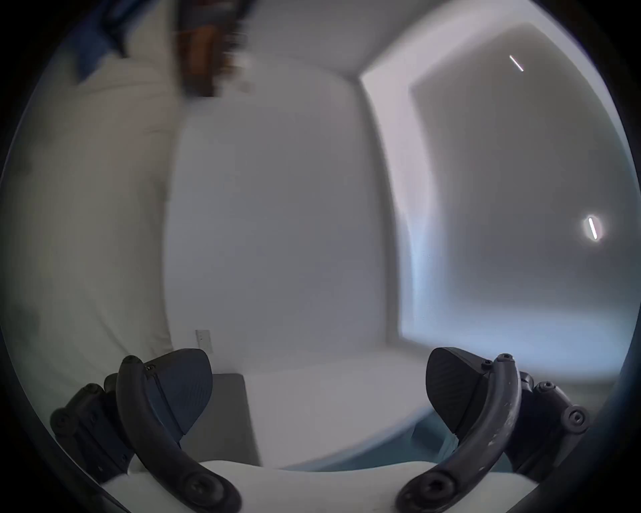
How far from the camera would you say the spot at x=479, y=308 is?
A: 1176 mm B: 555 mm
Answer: A
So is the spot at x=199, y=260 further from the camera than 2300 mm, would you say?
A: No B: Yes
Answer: A
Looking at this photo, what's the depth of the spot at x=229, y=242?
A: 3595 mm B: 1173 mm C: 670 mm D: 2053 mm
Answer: B
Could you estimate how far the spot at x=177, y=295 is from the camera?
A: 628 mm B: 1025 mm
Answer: B
